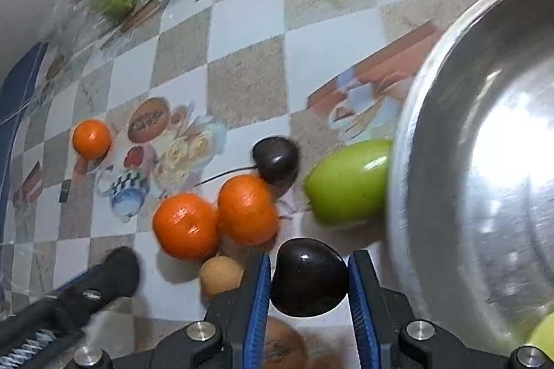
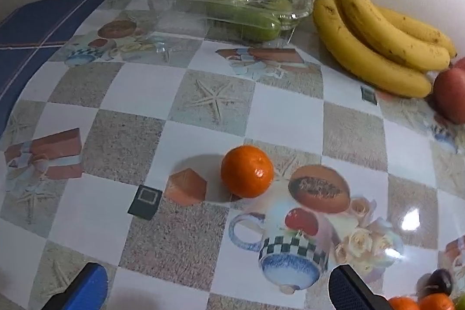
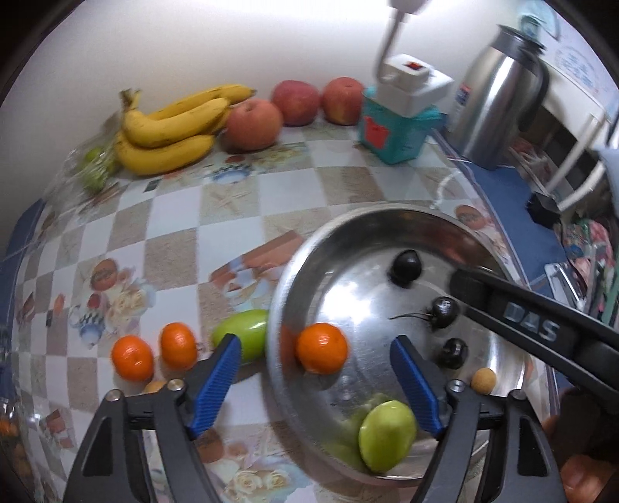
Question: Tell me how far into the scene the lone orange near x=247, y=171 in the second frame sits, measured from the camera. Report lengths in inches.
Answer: 6.8 inches.

